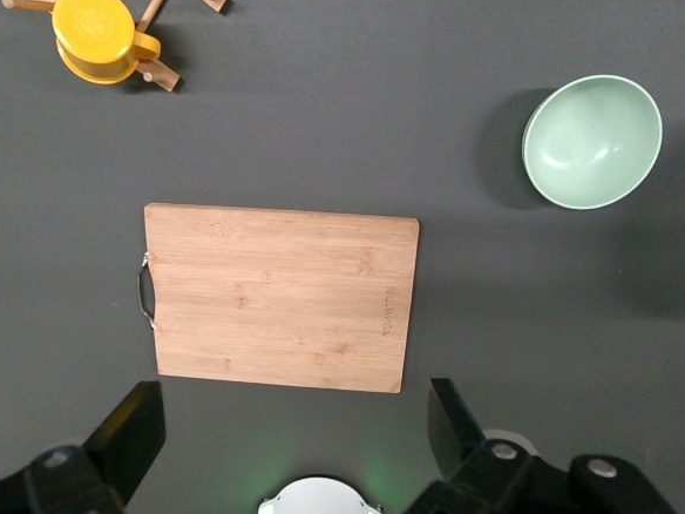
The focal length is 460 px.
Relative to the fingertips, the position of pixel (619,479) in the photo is lower.
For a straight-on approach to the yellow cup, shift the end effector 19.5 centimeters left and 21.5 centimeters up.
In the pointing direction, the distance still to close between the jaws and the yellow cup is 26.4 centimeters.
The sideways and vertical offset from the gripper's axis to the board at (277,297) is 5.2 centimeters left and 4.9 centimeters down.
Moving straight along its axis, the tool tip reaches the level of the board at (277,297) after 40.5 centimeters.
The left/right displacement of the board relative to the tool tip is 5.2 centimeters left.
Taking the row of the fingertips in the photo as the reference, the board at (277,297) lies above it.
